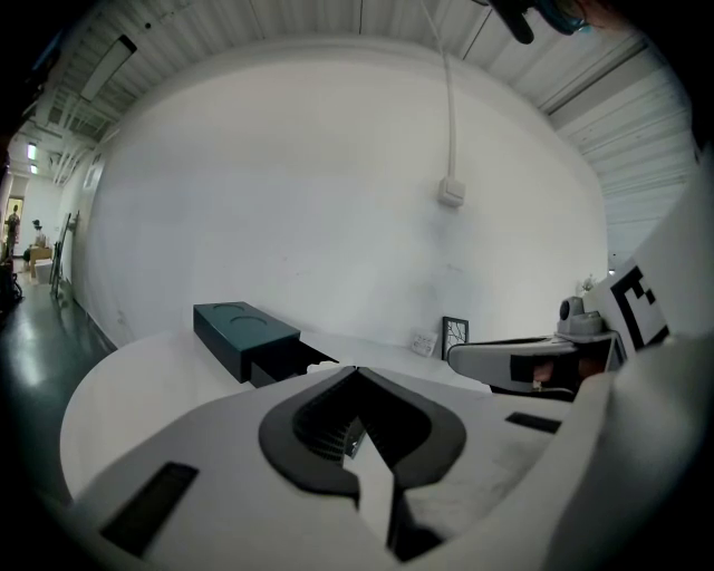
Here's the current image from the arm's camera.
Operator: Between the box located at x=242, y=334 and the point at x=434, y=299, what's closest to the camera?
A. the point at x=434, y=299
B. the box located at x=242, y=334
Robot: B
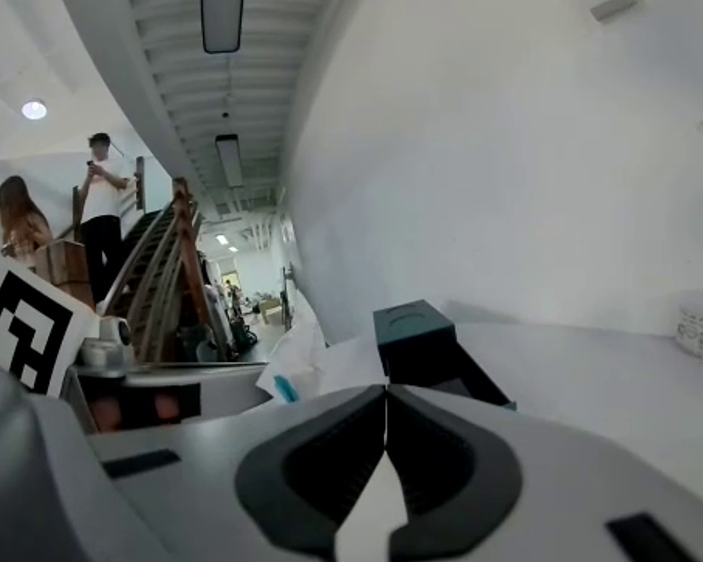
Operator: Between the box located at x=420, y=332 and the point at x=268, y=154, what's closest to the camera?
A. the point at x=268, y=154
B. the box located at x=420, y=332
Robot: B
